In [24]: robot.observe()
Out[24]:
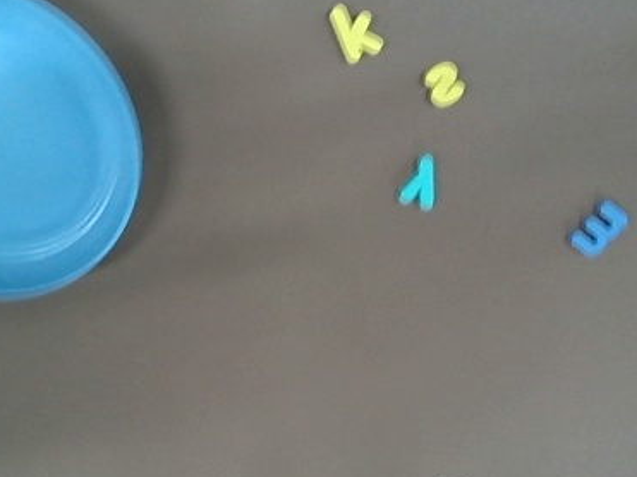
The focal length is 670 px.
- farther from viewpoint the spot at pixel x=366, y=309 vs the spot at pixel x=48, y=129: the spot at pixel x=366, y=309
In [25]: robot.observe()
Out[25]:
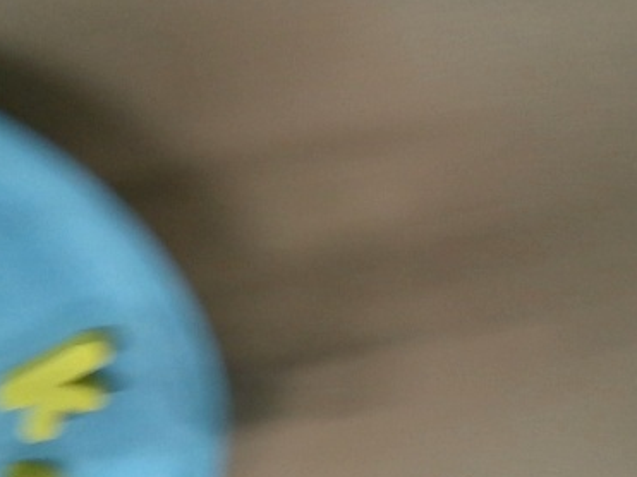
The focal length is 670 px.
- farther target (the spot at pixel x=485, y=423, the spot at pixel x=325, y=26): the spot at pixel x=485, y=423
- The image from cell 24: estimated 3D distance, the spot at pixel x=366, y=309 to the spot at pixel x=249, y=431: 138 mm
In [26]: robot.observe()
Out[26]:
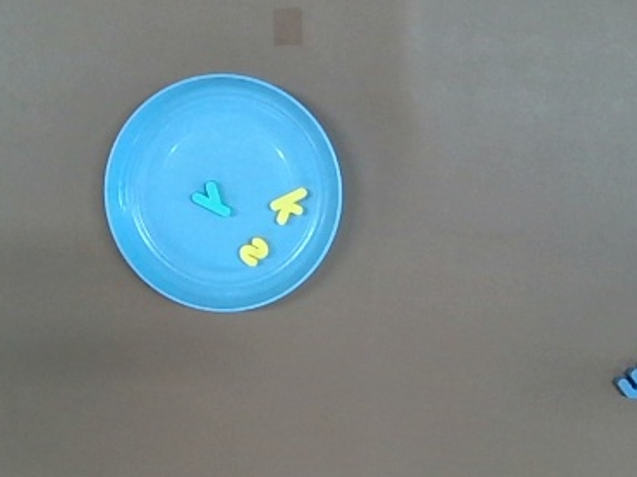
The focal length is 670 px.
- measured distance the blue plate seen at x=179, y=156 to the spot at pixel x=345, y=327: 208 mm
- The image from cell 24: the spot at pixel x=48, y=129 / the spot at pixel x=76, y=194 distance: 44 mm
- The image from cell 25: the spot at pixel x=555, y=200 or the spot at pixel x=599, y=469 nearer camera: the spot at pixel x=555, y=200
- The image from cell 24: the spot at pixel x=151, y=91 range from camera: 406 mm
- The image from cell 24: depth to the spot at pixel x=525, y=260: 474 mm
